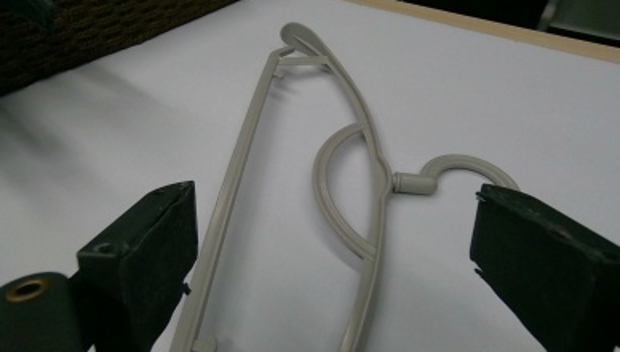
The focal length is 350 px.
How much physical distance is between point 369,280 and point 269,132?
0.483ft

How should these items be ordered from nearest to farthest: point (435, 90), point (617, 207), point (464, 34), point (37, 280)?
point (37, 280) < point (617, 207) < point (435, 90) < point (464, 34)

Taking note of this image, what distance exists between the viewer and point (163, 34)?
16.63 inches

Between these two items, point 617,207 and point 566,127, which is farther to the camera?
point 566,127

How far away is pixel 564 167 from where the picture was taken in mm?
248

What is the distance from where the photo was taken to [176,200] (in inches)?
3.30

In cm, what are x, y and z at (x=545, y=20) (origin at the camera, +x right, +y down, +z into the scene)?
(95.8, -63.5, 142.6)

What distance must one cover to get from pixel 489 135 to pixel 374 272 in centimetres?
15.7

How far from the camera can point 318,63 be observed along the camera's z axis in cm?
35.1

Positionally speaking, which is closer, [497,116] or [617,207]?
[617,207]

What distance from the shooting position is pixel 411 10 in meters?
0.448

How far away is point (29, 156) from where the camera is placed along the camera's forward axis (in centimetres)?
27.0

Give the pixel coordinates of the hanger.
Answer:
[382, 176]

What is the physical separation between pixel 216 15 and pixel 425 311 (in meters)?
0.441

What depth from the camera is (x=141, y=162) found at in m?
0.262

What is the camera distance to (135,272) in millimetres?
65

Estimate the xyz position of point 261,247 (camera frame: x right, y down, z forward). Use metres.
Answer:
(-0.029, 0.042, 0.207)

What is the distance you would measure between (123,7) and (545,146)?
0.434 meters
